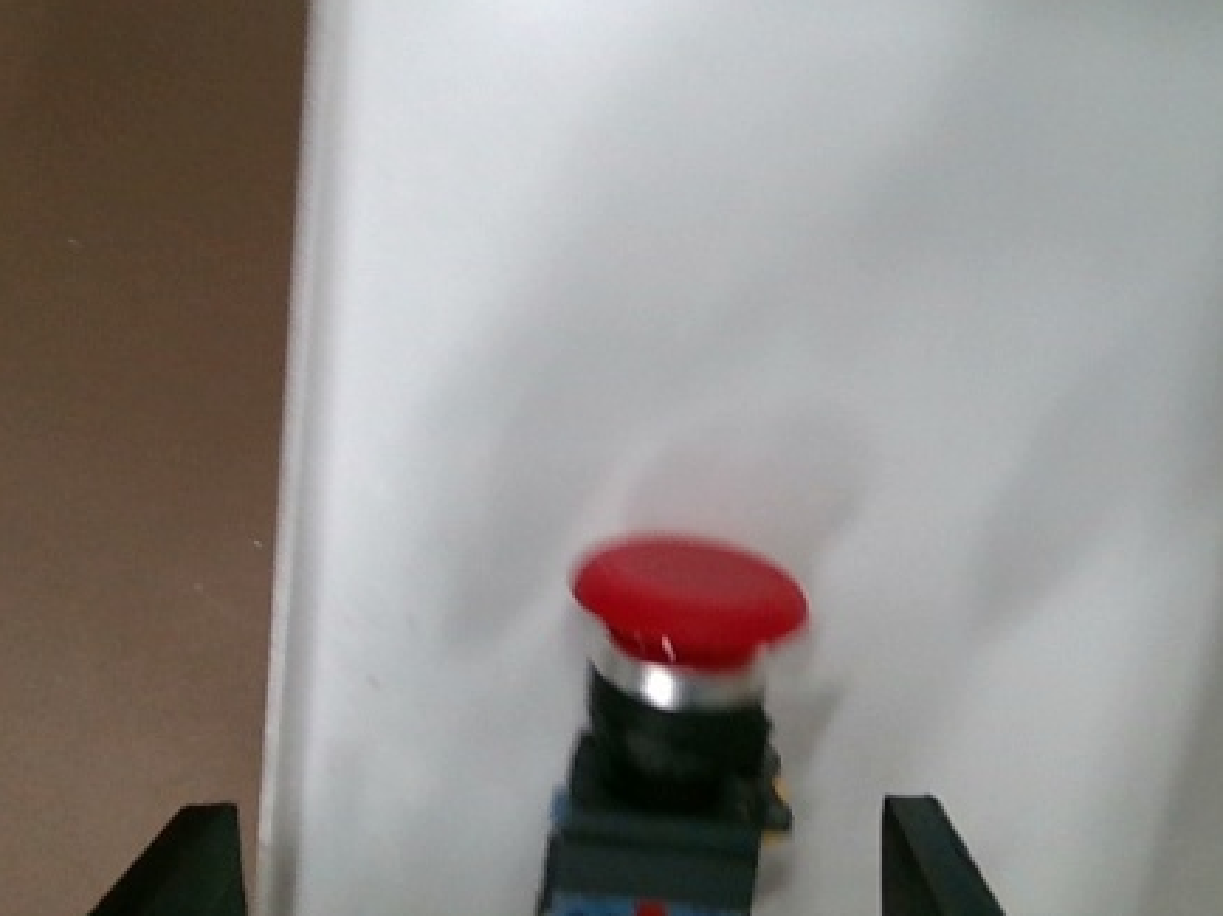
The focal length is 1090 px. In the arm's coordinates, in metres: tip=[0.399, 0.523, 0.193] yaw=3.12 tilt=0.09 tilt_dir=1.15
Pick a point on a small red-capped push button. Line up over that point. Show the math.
Small red-capped push button: at (680, 601)
Where the gripper would land: (603, 569)
Offset right in the image ≈ 0.019 m
Offset up in the image ≈ -0.005 m
Image right, in the arm's axes = (cos(yaw), sin(yaw)) = (cos(3.12), sin(3.12)) = (-1.000, 0.022)
Image up, in the arm's axes = (-sin(yaw), cos(yaw)) = (-0.022, -1.000)
Move = offset right × image right + offset up × image up = 0.019 × (-1.000, 0.022) + (-0.005) × (-0.022, -1.000) = (-0.019, 0.005) m
Goal = tip + move = (0.399, 0.523) + (-0.019, 0.005) = (0.380, 0.528) m
Distance to move = √((-0.019)² + 0.005²) = 0.01965 m
Lined up before moving (within 0.02 m)? 0.01965 < 0.02, so yes
